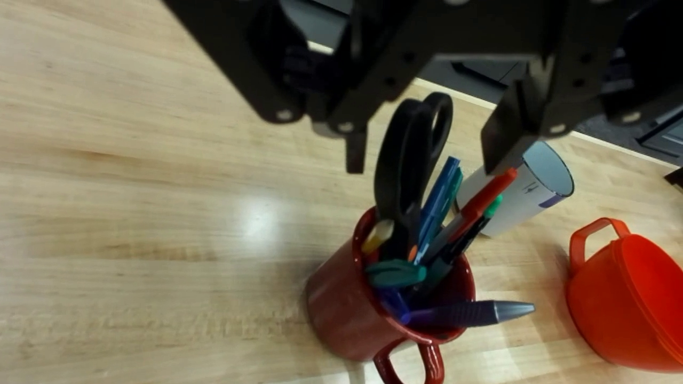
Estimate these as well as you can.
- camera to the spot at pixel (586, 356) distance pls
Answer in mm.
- about 401 mm
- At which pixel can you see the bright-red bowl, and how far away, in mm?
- (608, 312), 385 mm
